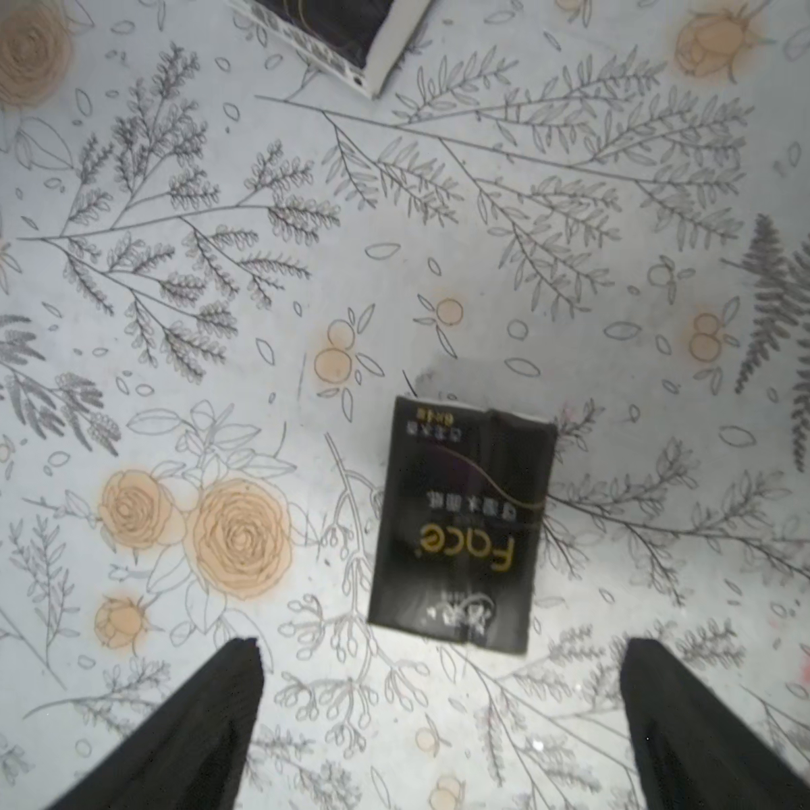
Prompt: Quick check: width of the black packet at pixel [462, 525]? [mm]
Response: 44 millimeters.

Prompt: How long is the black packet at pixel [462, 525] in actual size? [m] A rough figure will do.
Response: 0.06 meters.

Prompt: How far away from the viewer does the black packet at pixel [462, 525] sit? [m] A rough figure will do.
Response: 0.13 meters.

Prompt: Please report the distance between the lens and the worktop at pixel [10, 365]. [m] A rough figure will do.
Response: 0.17 meters.

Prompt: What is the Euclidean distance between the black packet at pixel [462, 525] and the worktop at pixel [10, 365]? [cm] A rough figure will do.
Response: 17 centimeters.

